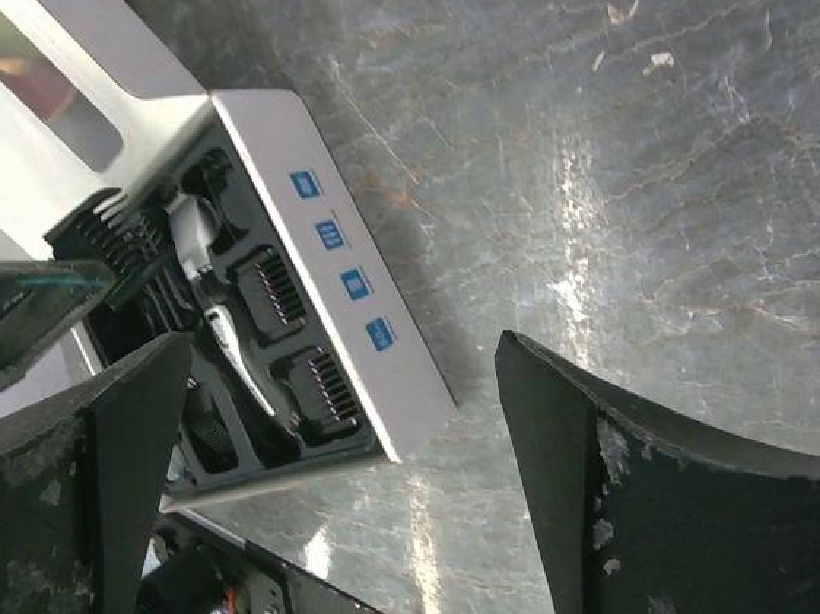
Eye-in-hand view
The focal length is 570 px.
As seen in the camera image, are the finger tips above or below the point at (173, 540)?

above

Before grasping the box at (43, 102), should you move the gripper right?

no

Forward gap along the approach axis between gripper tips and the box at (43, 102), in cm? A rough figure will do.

22

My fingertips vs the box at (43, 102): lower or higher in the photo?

lower

